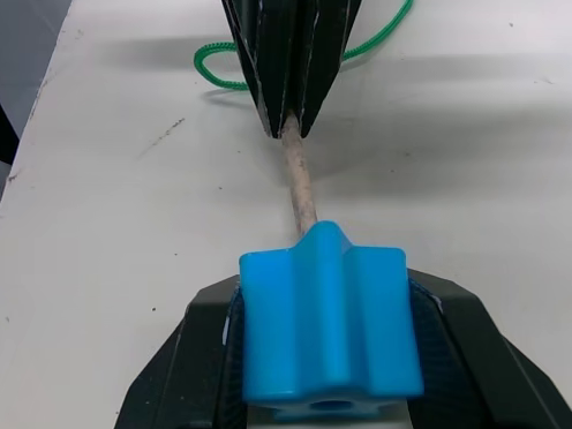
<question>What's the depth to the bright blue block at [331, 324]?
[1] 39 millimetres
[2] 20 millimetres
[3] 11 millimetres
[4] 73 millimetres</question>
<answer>4</answer>
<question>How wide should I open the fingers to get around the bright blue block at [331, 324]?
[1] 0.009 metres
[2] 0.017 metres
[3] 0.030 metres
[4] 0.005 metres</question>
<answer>3</answer>
